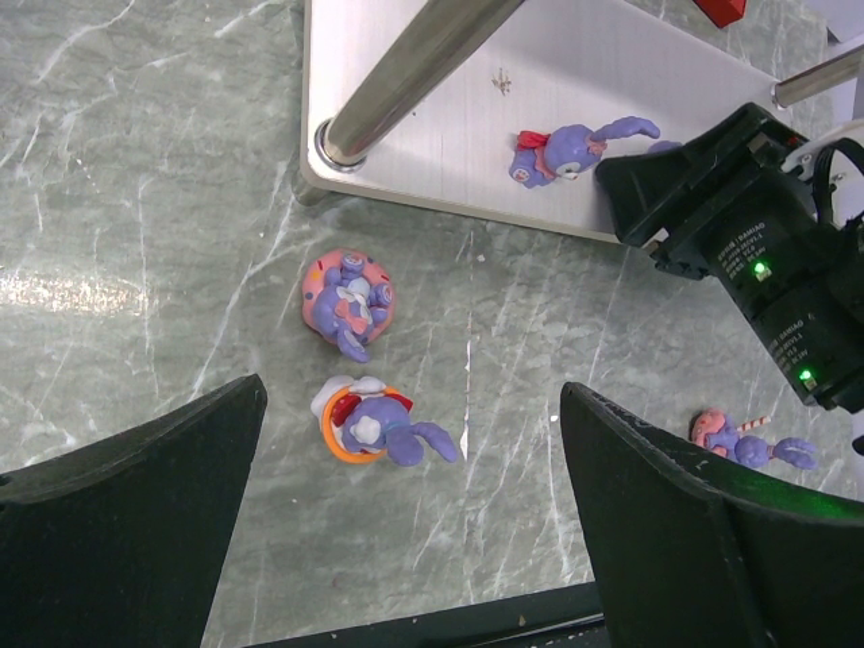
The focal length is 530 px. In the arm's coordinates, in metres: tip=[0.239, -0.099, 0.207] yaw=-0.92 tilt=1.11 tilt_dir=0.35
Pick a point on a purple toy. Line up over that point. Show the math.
Purple toy: pixel (562, 154)
Spot straight below the gripper: (254, 397)
Offset right in the image ≈ 0.144 m
Offset up in the image ≈ 0.145 m
Image right, in the arm's axes = (cos(yaw), sin(yaw)) = (cos(-0.92), sin(-0.92)) = (0.606, -0.796)
Image up, in the arm's axes = (-sin(yaw), cos(yaw)) = (0.796, 0.606)
Move = offset right × image right + offset up × image up = 0.144 × (0.606, -0.796) + 0.145 × (0.796, 0.606) = (0.203, -0.027) m
New position = tip + move = (0.239, -0.099) + (0.203, -0.027) = (0.442, -0.126) m
Distance to move = √(0.203² + (-0.027)²) = 0.205 m
Lined up before the move (within 0.02 m)? 0.205 ≥ 0.02, so no
